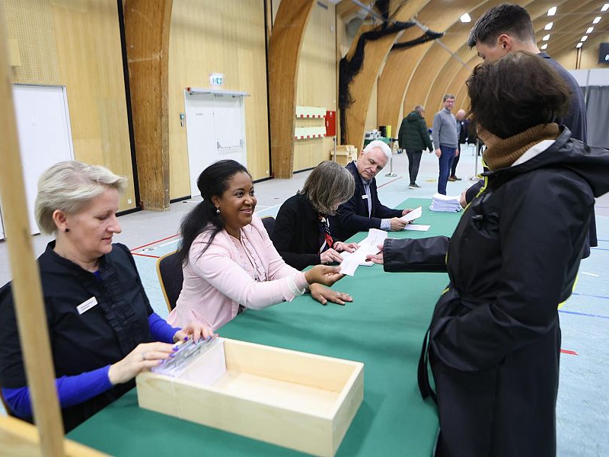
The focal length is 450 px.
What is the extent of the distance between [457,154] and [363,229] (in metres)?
6.79

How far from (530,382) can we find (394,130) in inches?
621

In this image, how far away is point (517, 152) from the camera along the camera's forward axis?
103 centimetres

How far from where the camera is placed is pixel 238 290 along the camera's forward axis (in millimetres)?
1674

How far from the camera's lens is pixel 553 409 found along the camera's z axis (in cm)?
112

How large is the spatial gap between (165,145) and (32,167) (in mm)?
1811

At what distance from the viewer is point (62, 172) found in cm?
129

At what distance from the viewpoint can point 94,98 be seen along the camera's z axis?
609 cm

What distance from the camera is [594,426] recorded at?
6.77 ft

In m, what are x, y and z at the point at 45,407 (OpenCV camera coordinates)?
(-0.29, 0.20, 0.49)

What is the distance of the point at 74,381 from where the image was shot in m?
1.18

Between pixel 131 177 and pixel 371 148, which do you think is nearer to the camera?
pixel 371 148

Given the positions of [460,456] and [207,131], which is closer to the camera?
[460,456]

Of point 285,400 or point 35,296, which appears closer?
point 35,296

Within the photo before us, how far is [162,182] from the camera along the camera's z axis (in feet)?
22.0

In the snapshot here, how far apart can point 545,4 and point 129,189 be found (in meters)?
14.6

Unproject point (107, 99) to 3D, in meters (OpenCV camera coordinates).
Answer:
(-2.78, -1.82, 6.29)

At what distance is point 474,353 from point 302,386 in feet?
1.52

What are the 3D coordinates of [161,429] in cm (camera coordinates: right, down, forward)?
(-33, 47, 104)

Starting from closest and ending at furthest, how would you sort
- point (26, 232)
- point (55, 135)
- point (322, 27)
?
point (26, 232), point (55, 135), point (322, 27)

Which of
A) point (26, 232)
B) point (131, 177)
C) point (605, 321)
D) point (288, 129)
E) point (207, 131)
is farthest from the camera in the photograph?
point (288, 129)

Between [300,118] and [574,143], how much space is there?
1038 centimetres

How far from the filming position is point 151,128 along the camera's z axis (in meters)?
6.54
